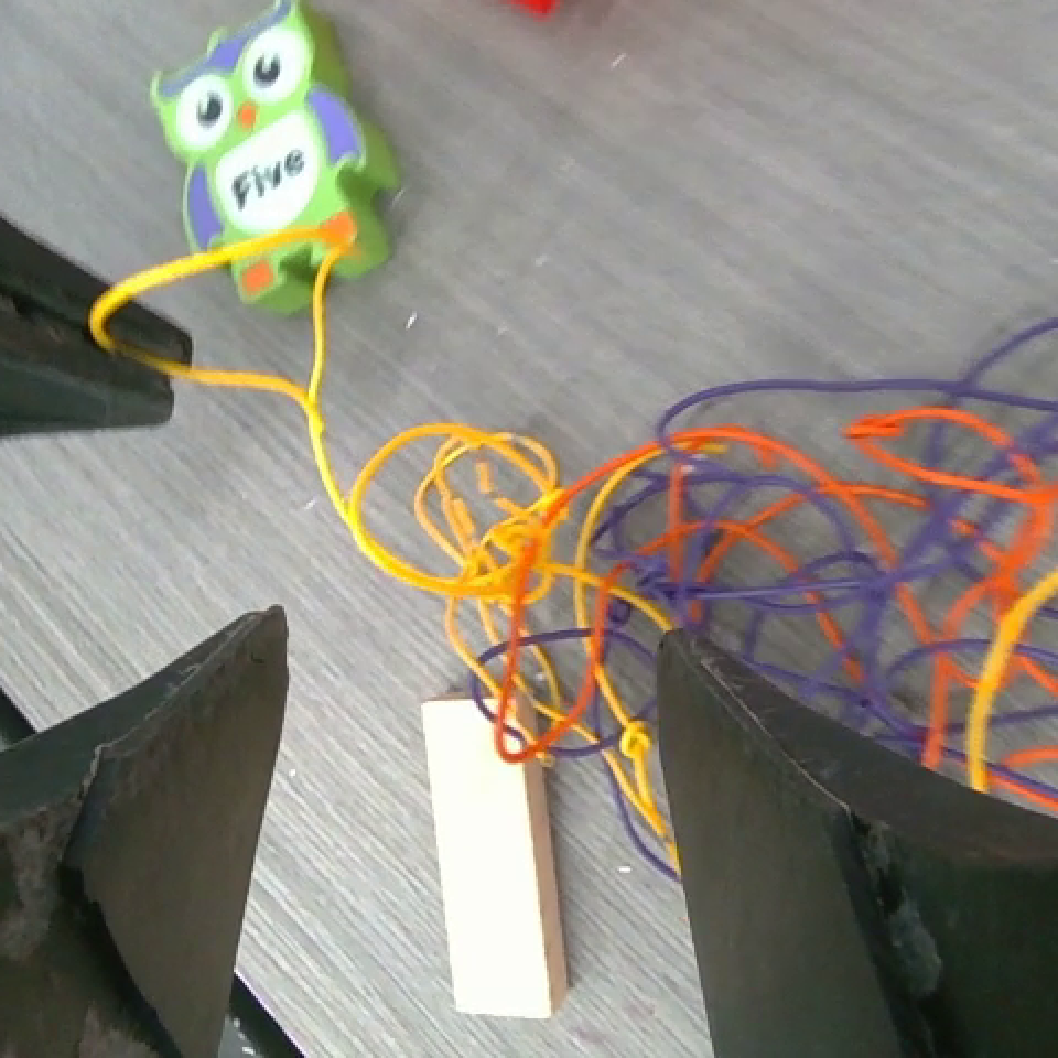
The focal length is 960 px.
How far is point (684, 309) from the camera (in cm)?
21.8
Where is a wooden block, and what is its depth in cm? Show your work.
Location: (490, 792)
Edge pixels: (438, 864), (552, 852)
Span in the image = sqrt((552 - 438)^2 + (864 - 852)^2) = 115 px
Physical span ≈ 2.7 cm
Distance from the camera = focal length * physical span / span in the image = 960 * 2.7 / 115 = 22.5 cm
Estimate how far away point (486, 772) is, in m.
0.223
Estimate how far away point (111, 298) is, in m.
0.162
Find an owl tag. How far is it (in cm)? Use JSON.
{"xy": [289, 164], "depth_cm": 23.5}
